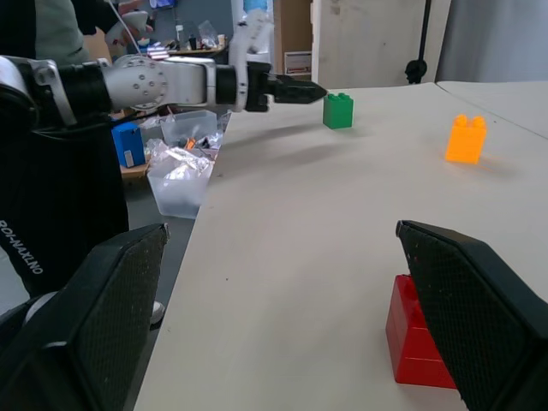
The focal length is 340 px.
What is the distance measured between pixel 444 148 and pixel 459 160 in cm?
3.9

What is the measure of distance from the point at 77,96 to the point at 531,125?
1.831 feet

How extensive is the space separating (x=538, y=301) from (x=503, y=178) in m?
0.317

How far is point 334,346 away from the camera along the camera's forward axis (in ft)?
0.566

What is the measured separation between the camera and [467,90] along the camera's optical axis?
24.92 inches

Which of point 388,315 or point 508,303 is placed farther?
point 388,315

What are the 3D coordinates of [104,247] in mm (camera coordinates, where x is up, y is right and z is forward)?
(-10, -37, 77)

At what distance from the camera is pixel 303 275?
0.719ft

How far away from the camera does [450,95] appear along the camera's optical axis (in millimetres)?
608

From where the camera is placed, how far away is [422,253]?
9.0 cm

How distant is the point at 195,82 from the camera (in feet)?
1.245

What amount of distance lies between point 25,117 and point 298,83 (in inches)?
11.93

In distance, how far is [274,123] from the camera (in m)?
0.504

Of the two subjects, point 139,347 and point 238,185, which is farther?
point 238,185

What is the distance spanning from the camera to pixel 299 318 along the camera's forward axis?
0.189 m

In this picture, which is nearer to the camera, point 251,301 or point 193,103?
point 251,301

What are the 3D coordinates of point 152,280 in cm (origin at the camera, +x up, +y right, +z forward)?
(-2.0, -3.1, 8.9)
